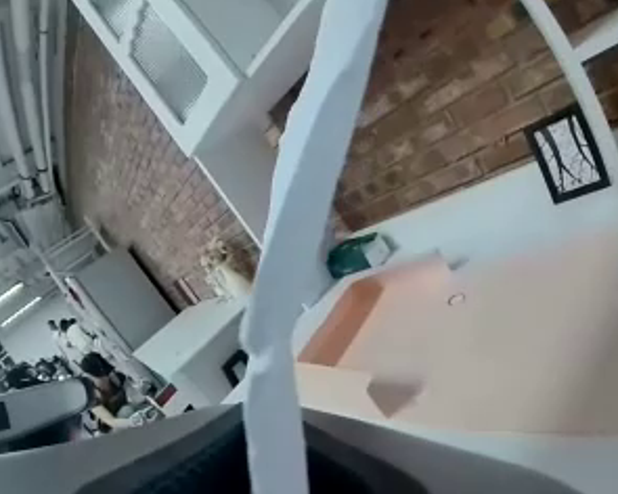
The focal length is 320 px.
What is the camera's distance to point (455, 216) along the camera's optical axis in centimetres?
70.6

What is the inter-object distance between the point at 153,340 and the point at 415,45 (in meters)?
2.190

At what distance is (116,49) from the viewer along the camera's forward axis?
0.660m

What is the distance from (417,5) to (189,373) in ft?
4.455

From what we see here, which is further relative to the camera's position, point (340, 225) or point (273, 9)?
point (340, 225)

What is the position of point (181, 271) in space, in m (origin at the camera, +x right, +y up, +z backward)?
(-0.900, -0.170, -2.116)

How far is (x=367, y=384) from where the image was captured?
36.5 cm

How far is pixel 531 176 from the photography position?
565 mm

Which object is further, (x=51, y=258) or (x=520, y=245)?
(x=51, y=258)

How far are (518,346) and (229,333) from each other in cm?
113.3

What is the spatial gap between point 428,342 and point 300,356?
209 millimetres

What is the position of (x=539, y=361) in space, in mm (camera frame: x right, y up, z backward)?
(259, -123, -308)

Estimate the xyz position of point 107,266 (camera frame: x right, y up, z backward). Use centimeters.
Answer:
(-169.6, -16.4, -235.4)

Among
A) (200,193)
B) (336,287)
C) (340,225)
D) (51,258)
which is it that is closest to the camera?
(336,287)

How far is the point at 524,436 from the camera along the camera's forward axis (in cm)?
24.8

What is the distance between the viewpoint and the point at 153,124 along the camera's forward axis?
133.3cm

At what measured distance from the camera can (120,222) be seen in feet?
7.724

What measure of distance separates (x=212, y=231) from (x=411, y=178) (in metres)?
1.064

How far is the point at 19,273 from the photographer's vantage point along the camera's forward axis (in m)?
3.294

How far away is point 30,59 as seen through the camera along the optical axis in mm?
1222

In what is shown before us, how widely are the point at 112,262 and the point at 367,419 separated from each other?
2660mm

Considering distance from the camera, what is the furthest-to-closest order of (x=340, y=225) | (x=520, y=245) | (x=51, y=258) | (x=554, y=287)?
(x=51, y=258)
(x=340, y=225)
(x=520, y=245)
(x=554, y=287)

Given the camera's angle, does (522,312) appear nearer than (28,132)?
Yes
